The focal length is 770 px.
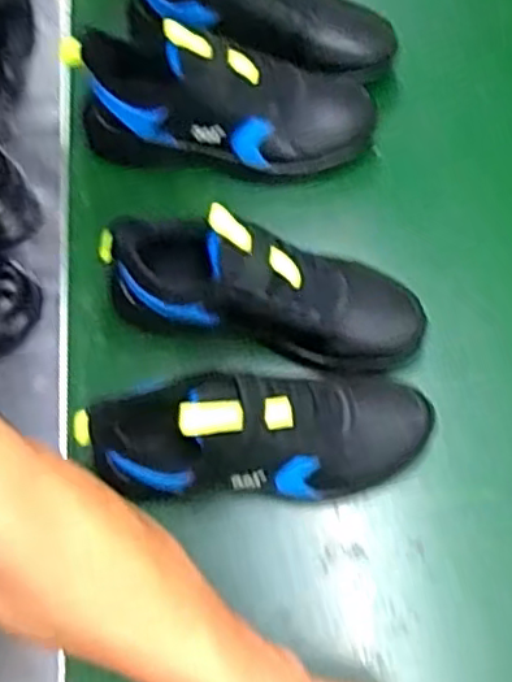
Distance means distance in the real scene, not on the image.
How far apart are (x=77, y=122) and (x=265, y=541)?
0.413m

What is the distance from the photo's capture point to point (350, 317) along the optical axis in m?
0.628

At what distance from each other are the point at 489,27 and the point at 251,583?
0.604 m

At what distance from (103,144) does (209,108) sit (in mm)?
115

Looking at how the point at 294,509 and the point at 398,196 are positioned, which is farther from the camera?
the point at 398,196

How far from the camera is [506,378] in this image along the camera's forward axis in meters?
0.660

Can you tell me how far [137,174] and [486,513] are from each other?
17.35 inches

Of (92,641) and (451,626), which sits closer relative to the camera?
(92,641)

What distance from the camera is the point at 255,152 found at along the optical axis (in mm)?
703

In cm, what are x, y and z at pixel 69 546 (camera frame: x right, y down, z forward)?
(-8.0, 8.8, 33.4)

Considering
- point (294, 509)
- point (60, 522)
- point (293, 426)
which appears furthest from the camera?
point (294, 509)

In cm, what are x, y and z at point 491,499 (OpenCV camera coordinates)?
(19.7, 13.2, 63.2)

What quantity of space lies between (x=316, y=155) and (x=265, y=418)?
0.899 feet

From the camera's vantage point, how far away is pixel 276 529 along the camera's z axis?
2.037 ft

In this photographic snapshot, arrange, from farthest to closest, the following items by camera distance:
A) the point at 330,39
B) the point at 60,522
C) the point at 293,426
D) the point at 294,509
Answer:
the point at 330,39 → the point at 294,509 → the point at 293,426 → the point at 60,522

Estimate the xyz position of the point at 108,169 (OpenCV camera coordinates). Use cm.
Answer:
(-13.9, -16.2, 73.2)

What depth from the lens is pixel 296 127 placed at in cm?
69.4

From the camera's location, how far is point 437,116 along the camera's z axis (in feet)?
2.437

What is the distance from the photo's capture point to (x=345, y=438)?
23.23 inches

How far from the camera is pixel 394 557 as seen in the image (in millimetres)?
622

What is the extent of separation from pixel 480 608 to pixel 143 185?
47.8 centimetres

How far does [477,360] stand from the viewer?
2.183ft

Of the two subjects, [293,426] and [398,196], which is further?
[398,196]
